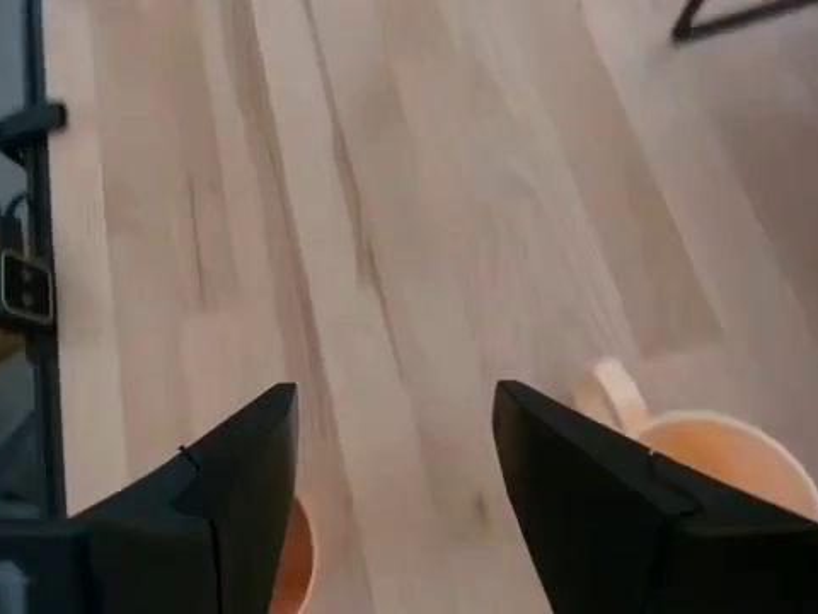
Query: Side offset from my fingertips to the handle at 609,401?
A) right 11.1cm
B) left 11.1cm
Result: A
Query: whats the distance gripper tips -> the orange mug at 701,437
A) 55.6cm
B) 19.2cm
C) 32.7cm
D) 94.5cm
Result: B
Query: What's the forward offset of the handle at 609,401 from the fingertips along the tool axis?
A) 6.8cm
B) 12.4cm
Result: B
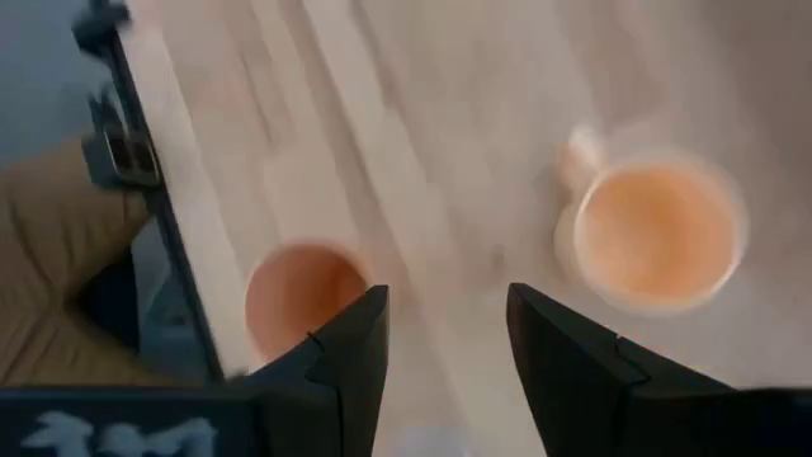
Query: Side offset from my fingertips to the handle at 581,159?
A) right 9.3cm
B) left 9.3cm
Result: A
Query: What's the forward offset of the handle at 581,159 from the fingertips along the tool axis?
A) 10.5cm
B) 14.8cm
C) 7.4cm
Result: B
